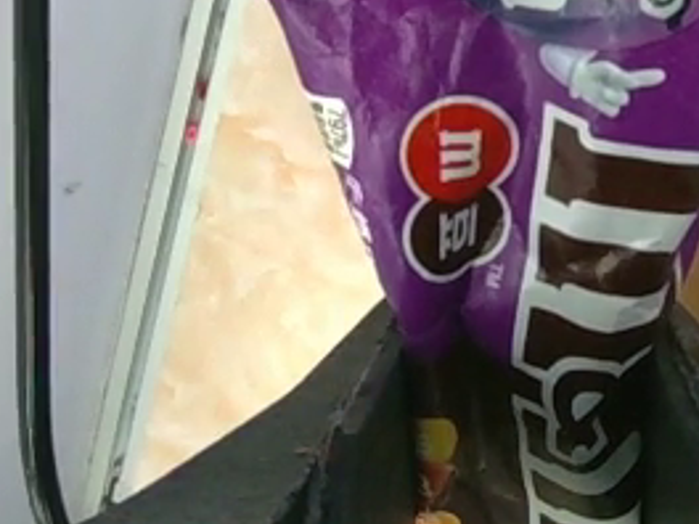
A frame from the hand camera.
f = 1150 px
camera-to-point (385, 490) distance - 4 in
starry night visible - no
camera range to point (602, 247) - 4 in
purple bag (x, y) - (557, 35)
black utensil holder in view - no
